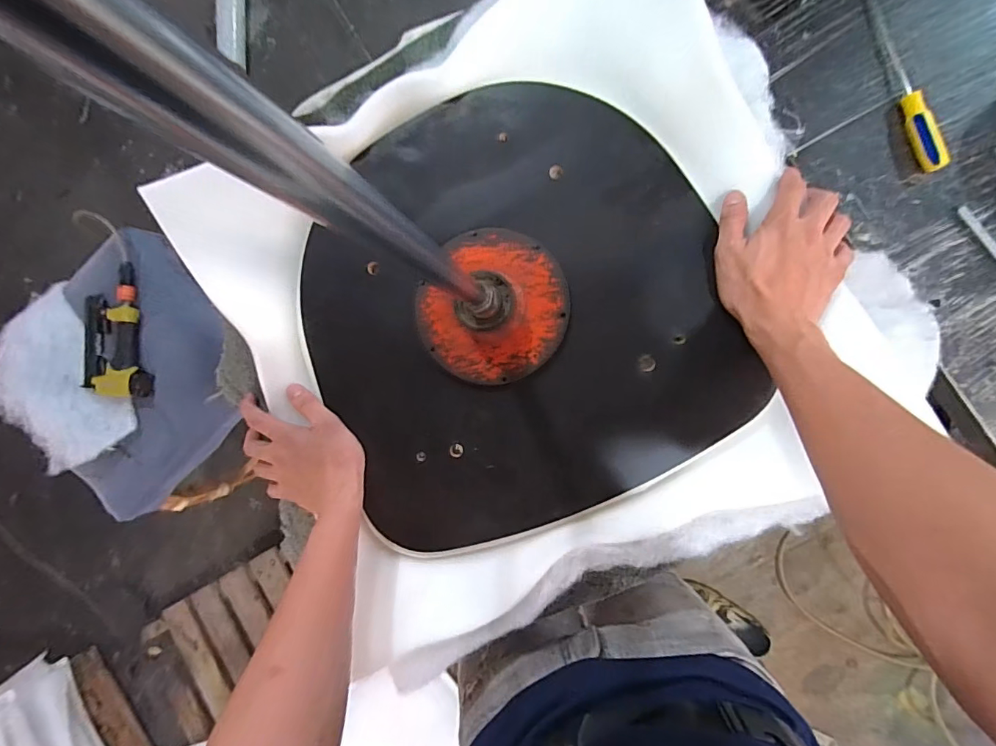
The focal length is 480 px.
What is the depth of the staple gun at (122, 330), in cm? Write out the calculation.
Edge pixels: (124, 262), (123, 398)
True size: about 25.9 cm
Size in the image = sqrt((124 - 123)^2 + (398 - 262)^2) = 136 px
Depth = focal length * true size / size in the image = 480 * 25.9 / 136 = 91.4 cm
